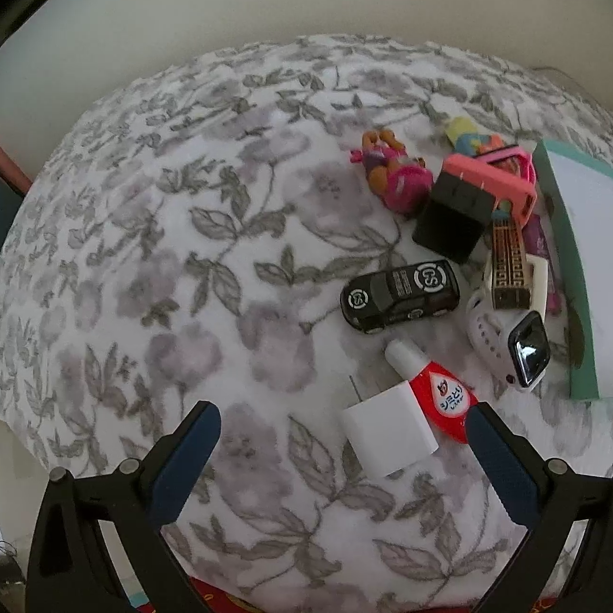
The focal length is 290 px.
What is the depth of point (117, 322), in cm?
19.9
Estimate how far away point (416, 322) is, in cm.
18.4
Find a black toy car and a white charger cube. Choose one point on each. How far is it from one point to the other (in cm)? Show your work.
Black toy car: pixel (380, 300), depth: about 16.9 cm
White charger cube: pixel (388, 431), depth: about 14.4 cm
Difference in the image plane: about 6.9 cm
Depth difference = 16.9 - 14.4 = 2.5 cm
Straight-line distance = sqrt(difference in the image plane^2 + depth difference^2) = sqrt(6.9^2 + 2.5^2) = 7.3 cm
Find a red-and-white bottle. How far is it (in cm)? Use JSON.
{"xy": [443, 398], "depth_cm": 15.2}
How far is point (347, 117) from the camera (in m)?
0.239
